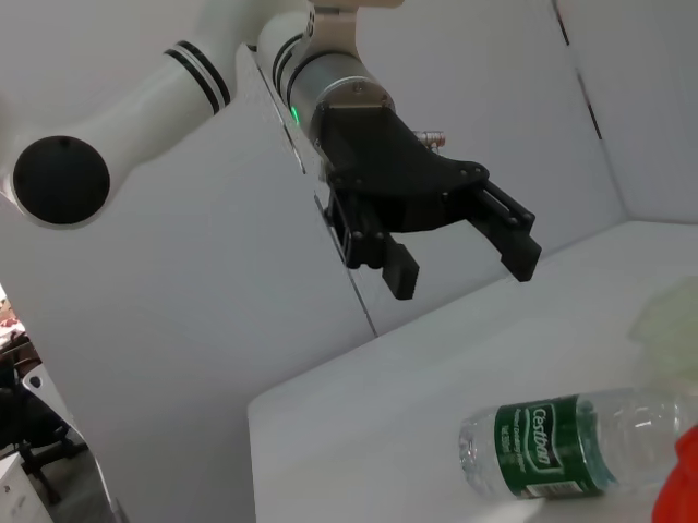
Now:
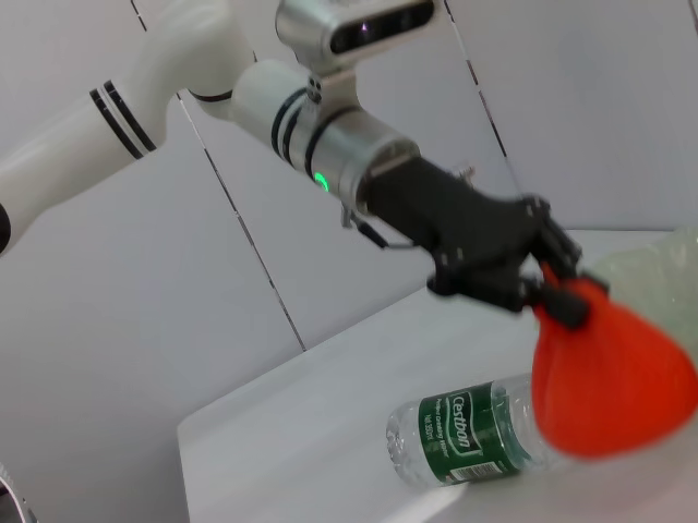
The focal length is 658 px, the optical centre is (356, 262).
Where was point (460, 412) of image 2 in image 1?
[541, 426]
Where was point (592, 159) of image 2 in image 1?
[696, 150]
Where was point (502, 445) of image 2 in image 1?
[585, 463]
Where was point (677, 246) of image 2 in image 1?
out of view
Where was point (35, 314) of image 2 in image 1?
[117, 287]
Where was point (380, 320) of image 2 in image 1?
[454, 311]
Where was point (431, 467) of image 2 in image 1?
[505, 481]
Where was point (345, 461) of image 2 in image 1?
[413, 459]
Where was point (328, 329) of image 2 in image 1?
[400, 316]
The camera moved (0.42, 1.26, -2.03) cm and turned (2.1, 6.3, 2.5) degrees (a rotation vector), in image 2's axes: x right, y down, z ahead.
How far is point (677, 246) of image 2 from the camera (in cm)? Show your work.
Match in image 1: out of view, so can't triangulate
Estimated depth: about 57.0 cm
